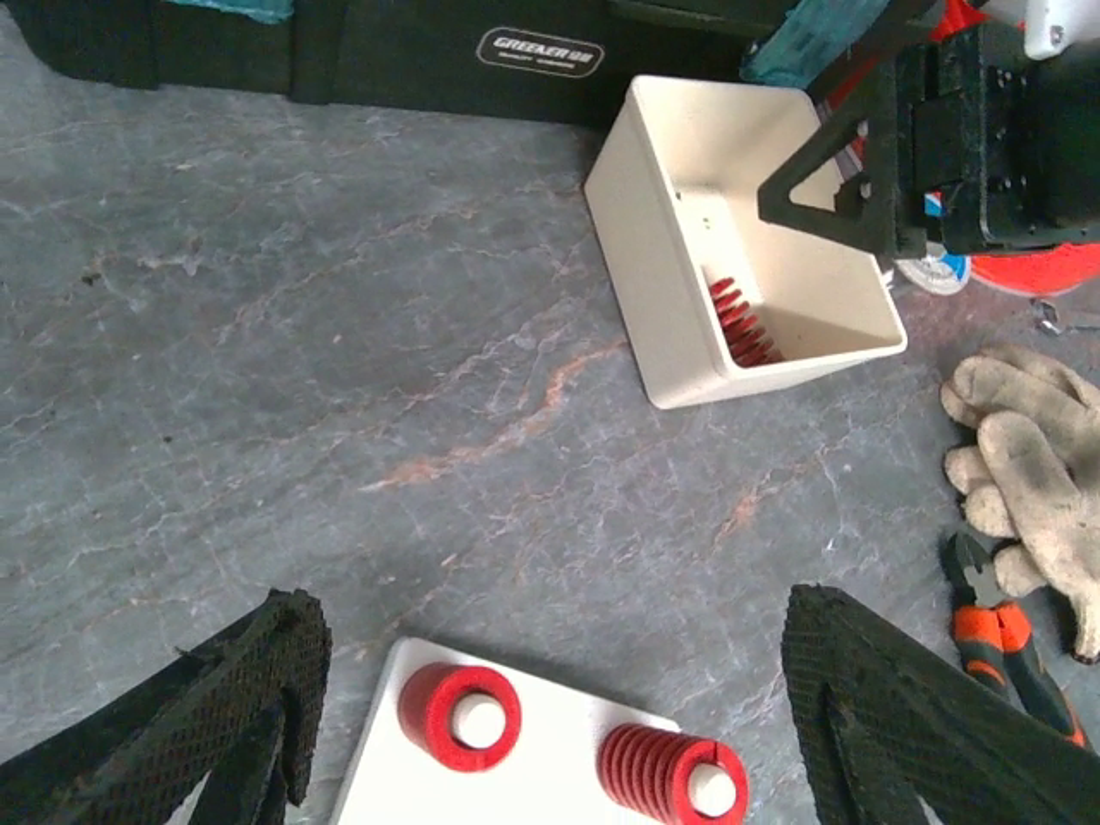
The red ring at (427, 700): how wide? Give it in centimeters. 2.8
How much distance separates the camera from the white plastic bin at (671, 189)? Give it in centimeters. 28.8
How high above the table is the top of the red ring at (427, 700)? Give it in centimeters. 6.8
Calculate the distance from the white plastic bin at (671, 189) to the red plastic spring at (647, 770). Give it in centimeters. 22.8
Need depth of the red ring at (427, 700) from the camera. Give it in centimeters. 19.9
